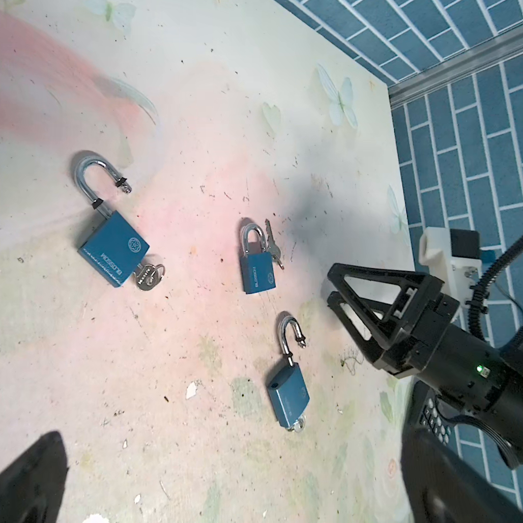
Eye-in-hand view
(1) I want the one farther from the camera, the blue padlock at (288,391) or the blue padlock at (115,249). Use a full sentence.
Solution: Of the blue padlock at (288,391) and the blue padlock at (115,249), the one farther from the camera is the blue padlock at (288,391).
